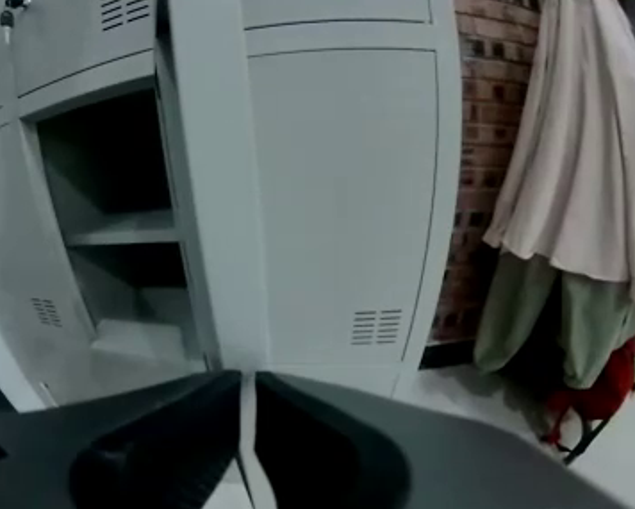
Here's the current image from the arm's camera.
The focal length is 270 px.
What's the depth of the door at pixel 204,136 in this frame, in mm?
73 mm

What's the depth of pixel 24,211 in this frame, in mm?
257 mm

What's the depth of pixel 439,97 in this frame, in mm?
263 mm

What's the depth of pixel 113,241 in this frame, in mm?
347 mm

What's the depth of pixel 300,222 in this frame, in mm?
307 mm

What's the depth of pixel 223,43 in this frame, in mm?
64 mm

